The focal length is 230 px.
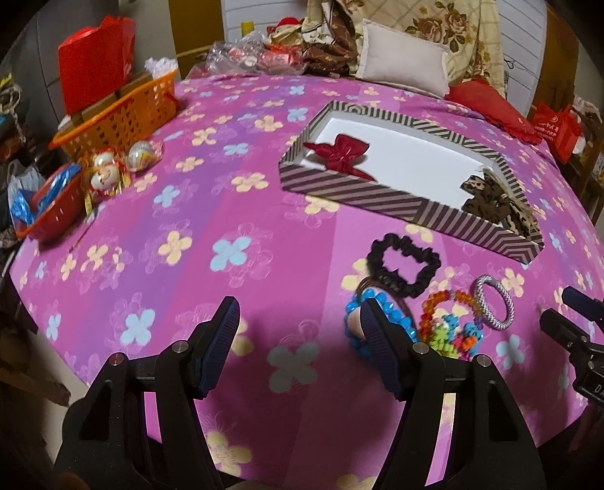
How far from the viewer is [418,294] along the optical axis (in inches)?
6.56

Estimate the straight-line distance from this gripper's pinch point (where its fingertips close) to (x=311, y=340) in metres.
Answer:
0.042

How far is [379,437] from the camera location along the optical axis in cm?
11.0

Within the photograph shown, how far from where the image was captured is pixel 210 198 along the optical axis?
9.74 inches

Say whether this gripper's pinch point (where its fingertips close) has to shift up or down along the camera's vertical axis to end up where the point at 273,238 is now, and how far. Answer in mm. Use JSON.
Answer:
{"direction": "up", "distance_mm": 43}

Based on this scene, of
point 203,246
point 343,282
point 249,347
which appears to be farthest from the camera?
point 203,246

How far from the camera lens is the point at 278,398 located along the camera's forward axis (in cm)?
13.1

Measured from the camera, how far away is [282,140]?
32.2cm

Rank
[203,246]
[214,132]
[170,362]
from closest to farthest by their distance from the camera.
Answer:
[170,362]
[203,246]
[214,132]

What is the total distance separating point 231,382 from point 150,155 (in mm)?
332

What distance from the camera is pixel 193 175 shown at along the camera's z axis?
0.912 ft

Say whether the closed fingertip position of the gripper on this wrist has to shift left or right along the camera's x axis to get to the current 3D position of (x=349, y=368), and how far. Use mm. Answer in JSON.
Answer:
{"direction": "right", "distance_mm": 35}

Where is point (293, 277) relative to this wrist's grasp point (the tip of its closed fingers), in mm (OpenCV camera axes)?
(-4, -9, 57)

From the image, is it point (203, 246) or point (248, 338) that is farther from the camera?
point (203, 246)

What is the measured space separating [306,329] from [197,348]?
100 millimetres

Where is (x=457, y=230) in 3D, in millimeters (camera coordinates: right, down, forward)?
(163, -16, 199)

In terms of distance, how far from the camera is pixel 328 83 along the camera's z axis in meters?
0.543

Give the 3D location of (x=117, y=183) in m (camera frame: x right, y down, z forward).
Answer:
(-0.277, -0.096, 0.267)

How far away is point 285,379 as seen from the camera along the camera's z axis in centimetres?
13.9

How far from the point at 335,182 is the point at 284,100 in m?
0.353

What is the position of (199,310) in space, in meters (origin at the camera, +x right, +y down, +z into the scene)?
(-0.079, 0.051, 0.170)

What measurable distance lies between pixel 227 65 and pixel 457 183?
2.702 ft

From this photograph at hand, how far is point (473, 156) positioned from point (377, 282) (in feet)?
1.121

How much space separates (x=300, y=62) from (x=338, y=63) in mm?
148

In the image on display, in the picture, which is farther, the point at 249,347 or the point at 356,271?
the point at 356,271

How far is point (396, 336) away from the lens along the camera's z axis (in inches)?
3.20
